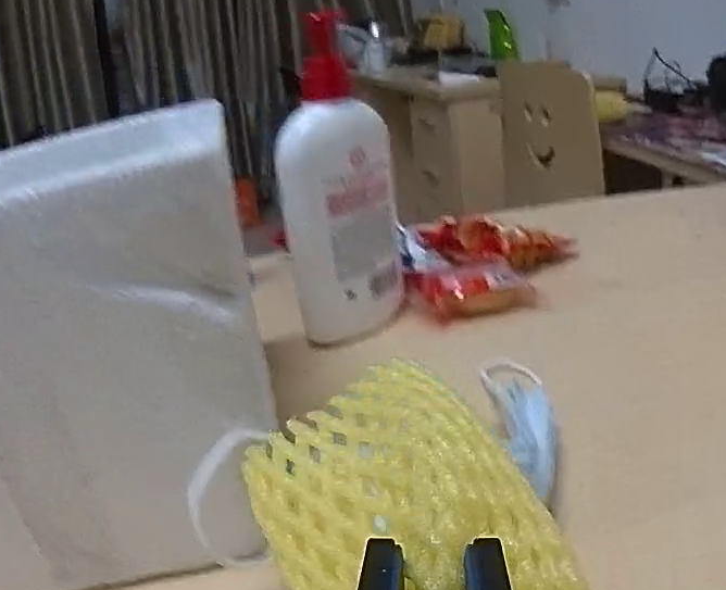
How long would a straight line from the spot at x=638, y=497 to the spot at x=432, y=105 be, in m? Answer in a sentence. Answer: As the crow flies, the spot at x=638, y=497 to the spot at x=432, y=105 is 1.67 m.
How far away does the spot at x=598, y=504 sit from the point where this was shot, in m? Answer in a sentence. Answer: The range from the camera to the spot at x=598, y=504 is 0.25 m.
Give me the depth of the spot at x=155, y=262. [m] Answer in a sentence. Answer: The distance from the camera to the spot at x=155, y=262 comes out to 0.20 m.
